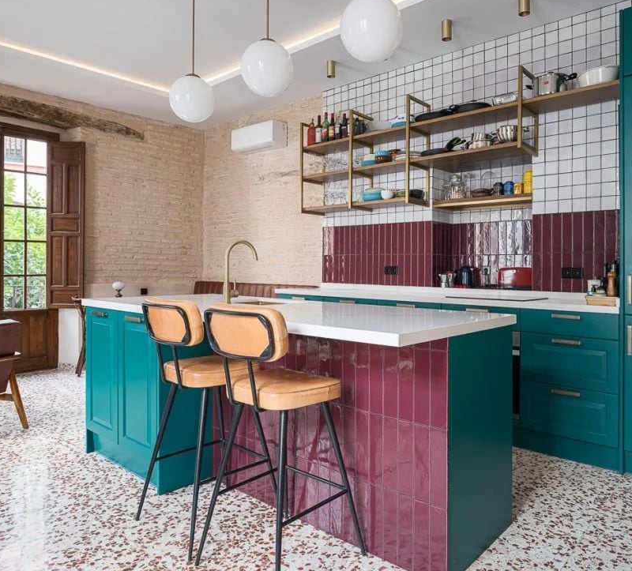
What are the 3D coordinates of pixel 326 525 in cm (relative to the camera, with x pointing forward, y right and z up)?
(238, 5, -110)

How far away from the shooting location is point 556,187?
389 cm

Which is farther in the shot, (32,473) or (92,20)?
(92,20)

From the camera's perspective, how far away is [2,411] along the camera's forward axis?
426cm

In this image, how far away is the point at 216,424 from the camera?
2882 mm

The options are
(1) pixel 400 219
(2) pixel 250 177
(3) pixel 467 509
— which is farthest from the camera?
(2) pixel 250 177

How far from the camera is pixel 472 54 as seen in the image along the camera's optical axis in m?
4.37

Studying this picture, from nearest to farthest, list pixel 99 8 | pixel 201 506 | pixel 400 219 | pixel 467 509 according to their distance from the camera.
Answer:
pixel 467 509, pixel 201 506, pixel 99 8, pixel 400 219

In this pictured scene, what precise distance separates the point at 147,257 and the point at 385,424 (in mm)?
5271

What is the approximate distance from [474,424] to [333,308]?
0.91 metres

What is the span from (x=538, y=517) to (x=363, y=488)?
977 mm

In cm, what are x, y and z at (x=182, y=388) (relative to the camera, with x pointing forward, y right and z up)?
(262, -70, -54)

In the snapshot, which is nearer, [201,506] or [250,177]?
[201,506]

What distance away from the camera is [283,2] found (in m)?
3.96

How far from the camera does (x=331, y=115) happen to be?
5232 millimetres

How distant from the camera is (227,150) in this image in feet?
22.4

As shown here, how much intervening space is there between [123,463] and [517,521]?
86.8 inches

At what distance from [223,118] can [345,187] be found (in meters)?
2.38

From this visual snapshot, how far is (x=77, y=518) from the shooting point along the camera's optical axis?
2.47 meters

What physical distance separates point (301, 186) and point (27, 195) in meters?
3.28

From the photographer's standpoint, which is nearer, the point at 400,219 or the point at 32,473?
the point at 32,473

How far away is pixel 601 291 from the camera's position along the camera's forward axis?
11.1 ft

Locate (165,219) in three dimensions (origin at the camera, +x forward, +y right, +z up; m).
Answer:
(6.80, -2.06, 0.90)
